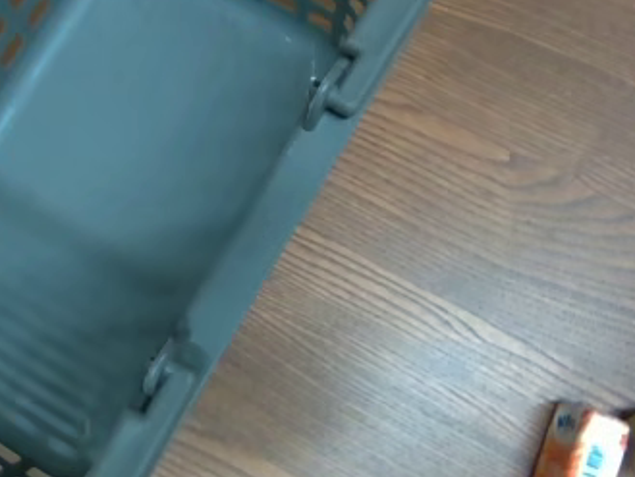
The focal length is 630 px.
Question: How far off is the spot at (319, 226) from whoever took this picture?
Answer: About 468 mm.

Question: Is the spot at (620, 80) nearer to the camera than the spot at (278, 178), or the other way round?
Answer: I'd say the spot at (278, 178).

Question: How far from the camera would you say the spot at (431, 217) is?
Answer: Close to 471 mm.

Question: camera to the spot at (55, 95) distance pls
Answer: 464 mm.

